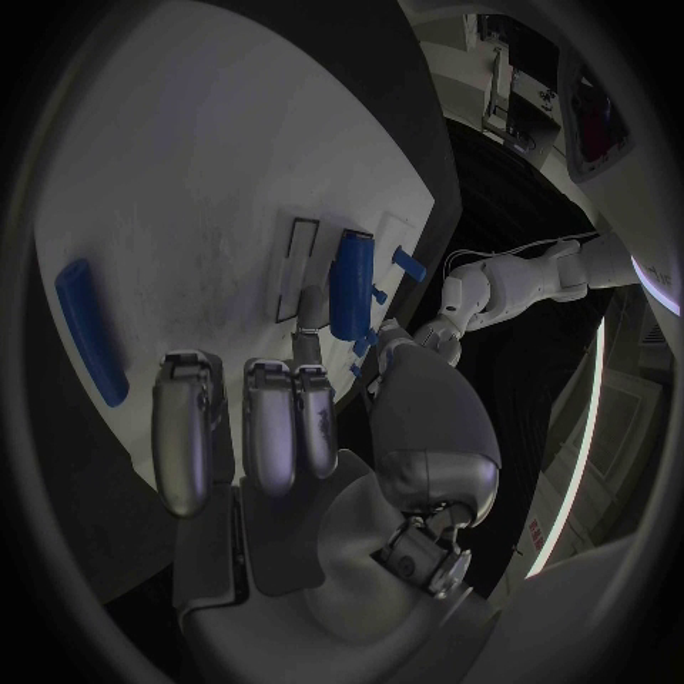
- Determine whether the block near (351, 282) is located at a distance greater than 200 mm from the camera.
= nope
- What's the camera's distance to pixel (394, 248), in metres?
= 0.22
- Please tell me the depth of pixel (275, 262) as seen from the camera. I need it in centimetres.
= 10
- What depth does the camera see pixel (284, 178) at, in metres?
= 0.08
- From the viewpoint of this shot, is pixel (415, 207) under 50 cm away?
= yep
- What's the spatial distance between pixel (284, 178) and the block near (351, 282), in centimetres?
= 7
